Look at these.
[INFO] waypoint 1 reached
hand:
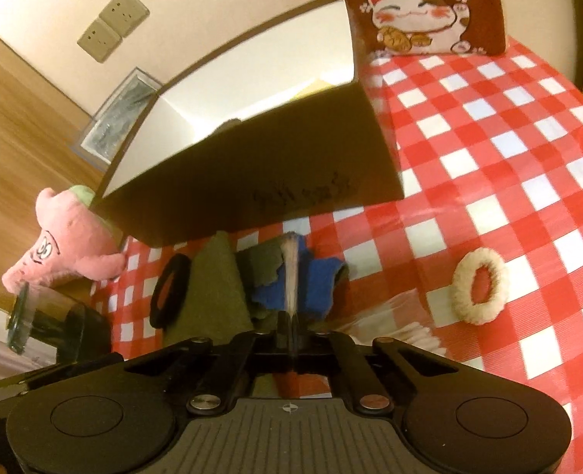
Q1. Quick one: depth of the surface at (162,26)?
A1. 42.4 cm.

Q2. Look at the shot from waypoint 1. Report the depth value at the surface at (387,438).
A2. 4.3 cm.

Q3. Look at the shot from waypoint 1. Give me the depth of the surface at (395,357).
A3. 7.4 cm.

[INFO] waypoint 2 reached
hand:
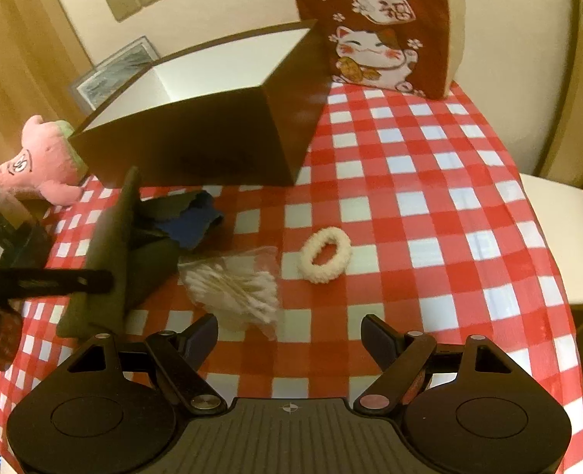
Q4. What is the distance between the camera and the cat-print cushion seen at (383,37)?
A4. 31.6 cm.

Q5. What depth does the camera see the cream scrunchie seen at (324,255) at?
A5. 24.4 cm.

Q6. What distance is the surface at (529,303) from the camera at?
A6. 16.7 cm.

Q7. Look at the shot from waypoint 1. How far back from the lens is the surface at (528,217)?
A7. 16.3 cm.

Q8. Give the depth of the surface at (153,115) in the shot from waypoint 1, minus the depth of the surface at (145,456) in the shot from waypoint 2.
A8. 37.1 cm.

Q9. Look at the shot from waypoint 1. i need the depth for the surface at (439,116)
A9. 24.5 cm.

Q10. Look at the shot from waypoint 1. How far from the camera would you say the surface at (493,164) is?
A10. 19.5 cm.

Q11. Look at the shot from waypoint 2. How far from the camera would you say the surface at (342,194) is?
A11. 28.3 cm.

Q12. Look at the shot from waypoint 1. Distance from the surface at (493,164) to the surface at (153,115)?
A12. 47.2 cm.

